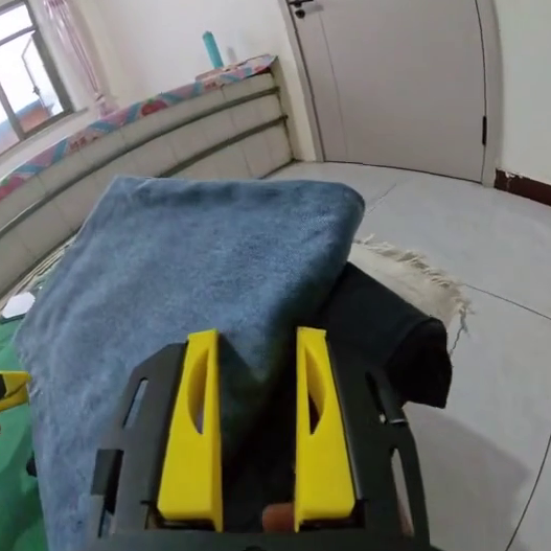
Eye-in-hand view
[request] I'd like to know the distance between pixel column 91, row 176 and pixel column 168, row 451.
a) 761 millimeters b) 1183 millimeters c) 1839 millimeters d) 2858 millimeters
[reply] c)
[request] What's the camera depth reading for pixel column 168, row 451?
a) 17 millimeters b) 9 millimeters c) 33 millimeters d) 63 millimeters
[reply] d)
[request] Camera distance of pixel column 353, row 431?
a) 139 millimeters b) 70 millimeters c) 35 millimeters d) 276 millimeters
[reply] b)
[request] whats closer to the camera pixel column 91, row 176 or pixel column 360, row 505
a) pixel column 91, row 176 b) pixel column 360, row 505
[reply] b)
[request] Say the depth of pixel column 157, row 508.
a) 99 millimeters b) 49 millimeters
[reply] b)
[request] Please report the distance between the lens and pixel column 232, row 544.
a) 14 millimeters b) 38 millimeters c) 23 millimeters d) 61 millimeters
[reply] b)
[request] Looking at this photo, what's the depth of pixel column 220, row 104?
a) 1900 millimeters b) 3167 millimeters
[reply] a)
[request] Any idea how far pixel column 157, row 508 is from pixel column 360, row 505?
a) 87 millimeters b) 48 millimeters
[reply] b)
